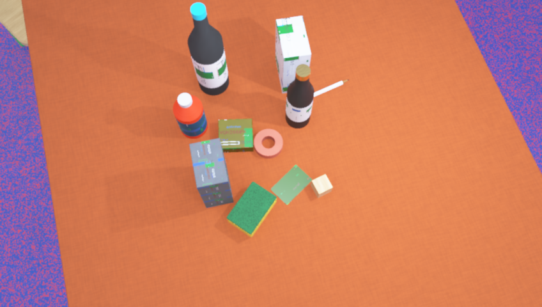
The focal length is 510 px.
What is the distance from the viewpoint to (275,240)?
3.786ft

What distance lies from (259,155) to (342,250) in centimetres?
29.2

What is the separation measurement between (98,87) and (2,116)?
3.867 feet

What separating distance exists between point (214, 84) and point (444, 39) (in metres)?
0.607

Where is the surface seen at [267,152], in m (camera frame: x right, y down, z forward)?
(-0.008, -0.002, 1.206)

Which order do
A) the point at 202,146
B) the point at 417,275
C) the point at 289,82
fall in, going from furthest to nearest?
the point at 289,82, the point at 417,275, the point at 202,146

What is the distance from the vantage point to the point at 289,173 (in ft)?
3.959

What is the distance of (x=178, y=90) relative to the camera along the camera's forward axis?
1.283 metres

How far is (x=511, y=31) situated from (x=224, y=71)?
1713 millimetres

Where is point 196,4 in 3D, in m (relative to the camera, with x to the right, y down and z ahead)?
(-0.146, -0.292, 1.011)

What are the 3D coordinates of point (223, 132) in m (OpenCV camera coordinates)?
(-0.112, -0.050, 1.214)

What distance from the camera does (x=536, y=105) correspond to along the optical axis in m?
2.230

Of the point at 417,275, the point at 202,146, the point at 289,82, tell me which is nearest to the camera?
the point at 202,146

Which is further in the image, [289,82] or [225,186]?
[289,82]

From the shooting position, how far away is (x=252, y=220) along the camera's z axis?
3.715ft

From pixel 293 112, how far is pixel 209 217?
1.001 feet

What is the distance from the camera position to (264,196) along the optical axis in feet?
3.775

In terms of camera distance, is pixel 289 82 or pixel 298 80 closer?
pixel 298 80

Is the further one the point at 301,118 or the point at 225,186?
the point at 301,118

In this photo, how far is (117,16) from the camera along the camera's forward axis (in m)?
1.358

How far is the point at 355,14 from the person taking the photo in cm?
135.9

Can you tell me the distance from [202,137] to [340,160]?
33.5cm

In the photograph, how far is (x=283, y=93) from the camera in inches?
50.26
